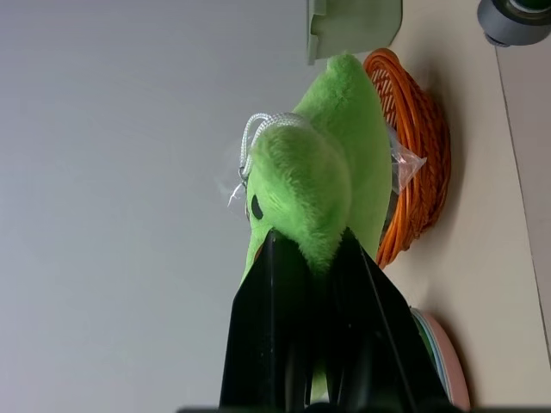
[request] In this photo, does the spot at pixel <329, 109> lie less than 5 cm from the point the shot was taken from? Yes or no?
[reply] No.
